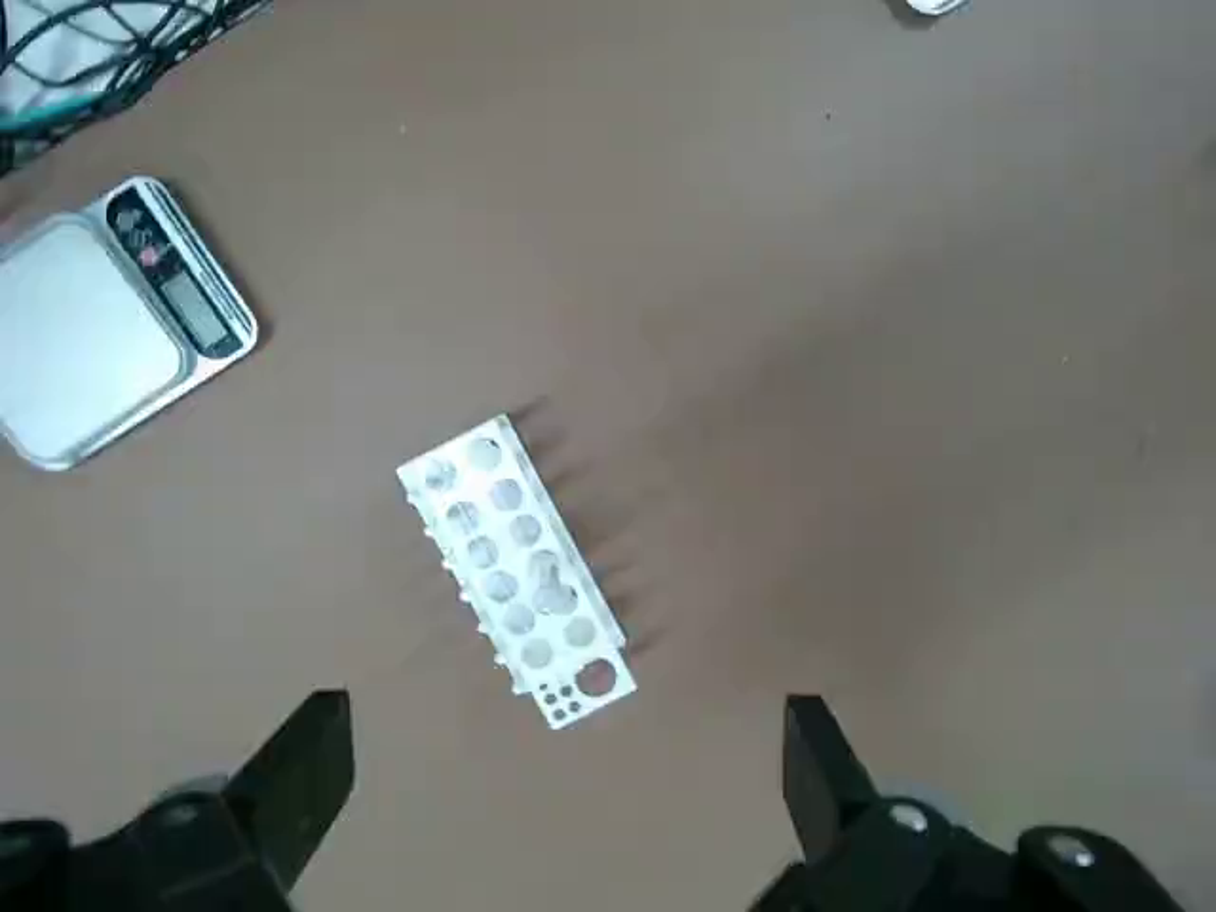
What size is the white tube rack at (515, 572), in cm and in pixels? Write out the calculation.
Actual span ≈ 22.1 cm
Opposite edges: (449, 441), (595, 712)
Span in the image = √((595 − 449)² + (712 − 441)²) = 308 px
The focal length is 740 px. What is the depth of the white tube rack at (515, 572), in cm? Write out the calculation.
Depth = focal length × actual span / span in the image = 740 × 22.1 / 308 = 53.1 cm
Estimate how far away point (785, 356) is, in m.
0.61
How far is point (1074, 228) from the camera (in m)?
0.62
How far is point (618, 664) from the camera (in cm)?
53.3
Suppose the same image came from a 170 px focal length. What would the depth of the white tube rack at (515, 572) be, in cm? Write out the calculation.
Depth = focal length × actual span / span in the image = 170 × 22.1 / 308 = 12.2 cm
